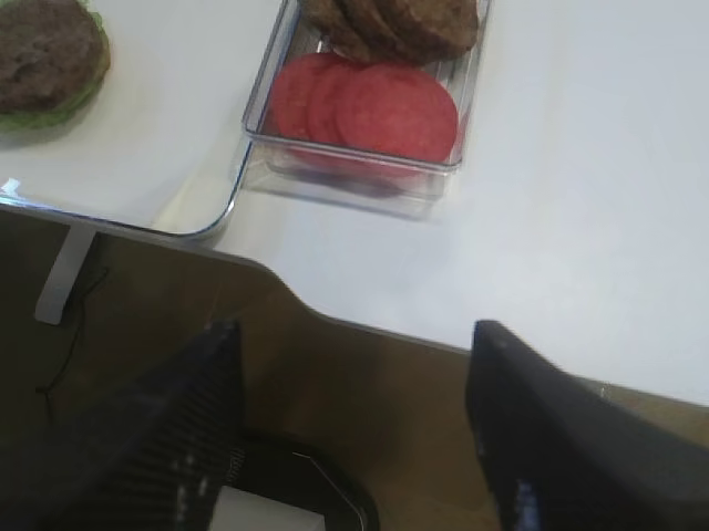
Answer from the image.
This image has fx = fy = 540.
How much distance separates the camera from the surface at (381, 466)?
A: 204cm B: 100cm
B: 100cm

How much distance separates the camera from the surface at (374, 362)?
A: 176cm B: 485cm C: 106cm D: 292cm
C: 106cm

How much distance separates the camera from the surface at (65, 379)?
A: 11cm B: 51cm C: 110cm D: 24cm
C: 110cm

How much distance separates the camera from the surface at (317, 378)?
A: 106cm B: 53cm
A: 106cm

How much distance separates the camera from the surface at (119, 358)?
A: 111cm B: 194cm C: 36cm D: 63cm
A: 111cm

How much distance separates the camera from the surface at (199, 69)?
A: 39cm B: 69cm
A: 39cm

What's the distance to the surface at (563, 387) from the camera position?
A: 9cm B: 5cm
A: 9cm

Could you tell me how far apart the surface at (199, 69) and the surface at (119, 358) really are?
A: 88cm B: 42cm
A: 88cm

